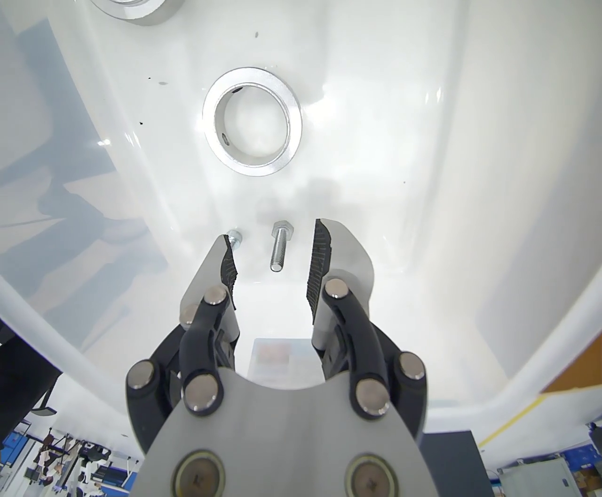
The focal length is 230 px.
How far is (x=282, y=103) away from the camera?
0.362ft

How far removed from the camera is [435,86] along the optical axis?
105 millimetres

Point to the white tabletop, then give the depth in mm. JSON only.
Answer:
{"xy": [423, 141], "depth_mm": 120}

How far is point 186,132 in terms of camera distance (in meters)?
0.13

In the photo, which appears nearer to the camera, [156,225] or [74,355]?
[74,355]

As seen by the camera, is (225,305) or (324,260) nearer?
(225,305)

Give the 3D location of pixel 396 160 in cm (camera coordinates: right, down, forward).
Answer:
(6.0, -4.5, 12.7)

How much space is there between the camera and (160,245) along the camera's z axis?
0.17 meters

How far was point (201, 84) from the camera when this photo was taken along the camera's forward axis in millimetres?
112

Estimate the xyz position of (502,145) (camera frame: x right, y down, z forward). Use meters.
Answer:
(0.118, -0.052, 0.116)

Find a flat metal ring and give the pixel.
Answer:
(252,121)

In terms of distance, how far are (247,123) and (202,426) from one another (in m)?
0.13

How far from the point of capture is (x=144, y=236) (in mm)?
168

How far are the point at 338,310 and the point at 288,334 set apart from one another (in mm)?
168

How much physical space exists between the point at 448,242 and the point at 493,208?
1.33 inches

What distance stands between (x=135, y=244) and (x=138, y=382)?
0.424 feet

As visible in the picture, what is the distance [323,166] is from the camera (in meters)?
0.13

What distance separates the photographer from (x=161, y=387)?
6.4cm

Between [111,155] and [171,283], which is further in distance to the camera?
[171,283]
